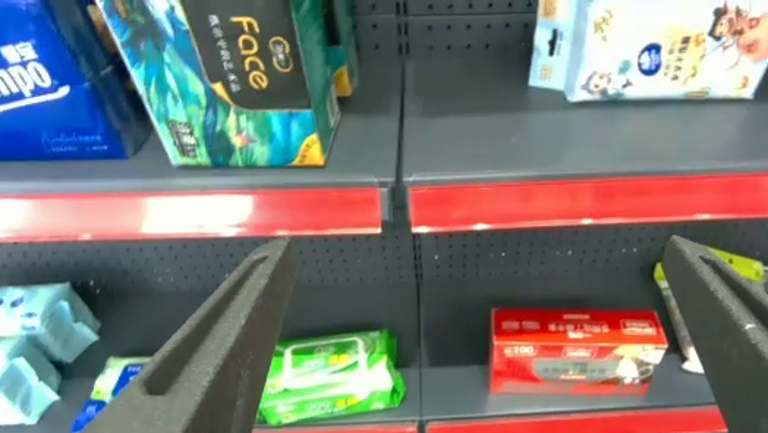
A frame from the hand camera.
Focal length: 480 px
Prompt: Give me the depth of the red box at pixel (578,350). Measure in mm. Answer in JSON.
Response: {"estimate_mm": 659}

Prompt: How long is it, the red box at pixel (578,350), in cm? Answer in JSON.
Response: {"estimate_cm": 23.8}

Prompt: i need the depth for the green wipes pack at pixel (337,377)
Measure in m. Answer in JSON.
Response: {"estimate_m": 0.684}

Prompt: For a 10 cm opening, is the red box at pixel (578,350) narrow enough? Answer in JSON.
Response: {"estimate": false}

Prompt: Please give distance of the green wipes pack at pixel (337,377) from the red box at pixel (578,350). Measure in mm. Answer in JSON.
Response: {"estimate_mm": 339}

